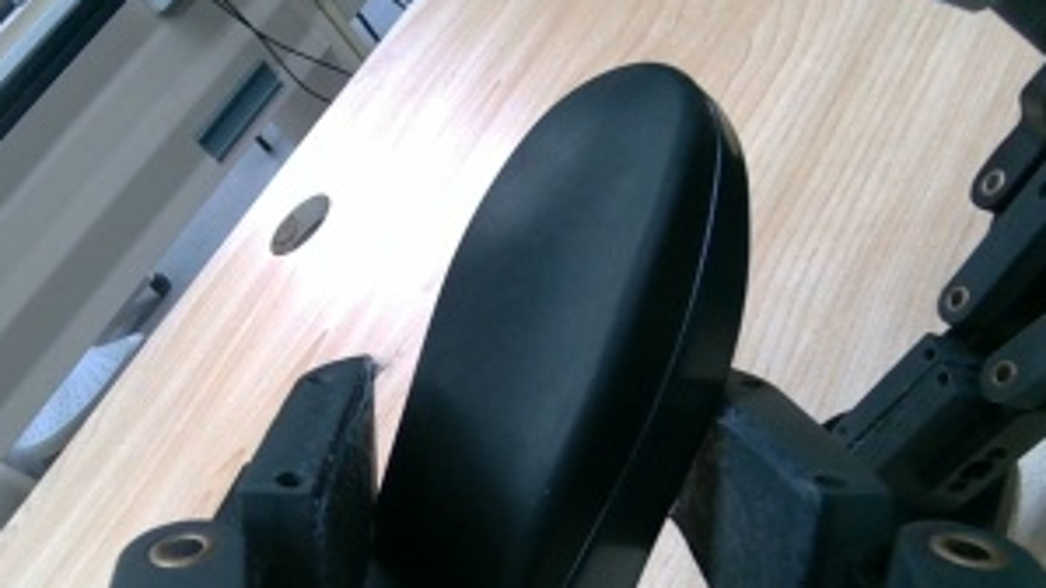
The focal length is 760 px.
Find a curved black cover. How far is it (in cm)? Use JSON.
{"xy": [571, 369], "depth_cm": 8.0}
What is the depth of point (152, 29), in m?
1.330
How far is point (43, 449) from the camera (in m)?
1.859
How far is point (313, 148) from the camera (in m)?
0.537
